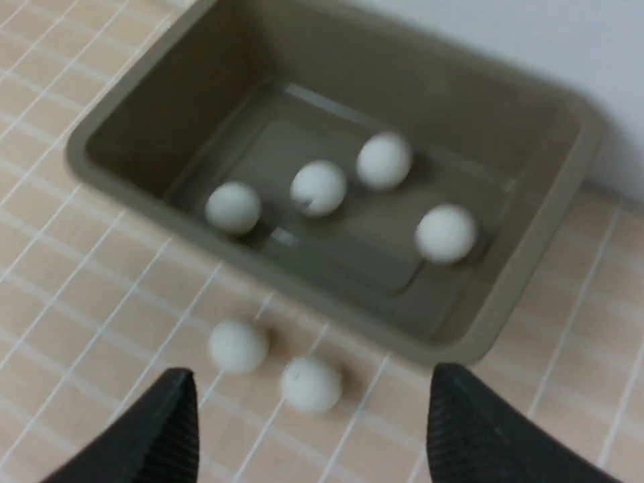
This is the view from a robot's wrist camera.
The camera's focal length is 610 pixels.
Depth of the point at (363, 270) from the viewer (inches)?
I'd say 17.8 inches.

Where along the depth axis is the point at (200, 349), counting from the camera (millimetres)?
I'd estimate 431 millimetres.

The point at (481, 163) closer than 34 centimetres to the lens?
no

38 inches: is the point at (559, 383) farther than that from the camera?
no

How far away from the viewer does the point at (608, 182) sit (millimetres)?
Somewhere near 475 millimetres.

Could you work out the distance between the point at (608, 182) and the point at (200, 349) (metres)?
My estimate is 0.330 metres.

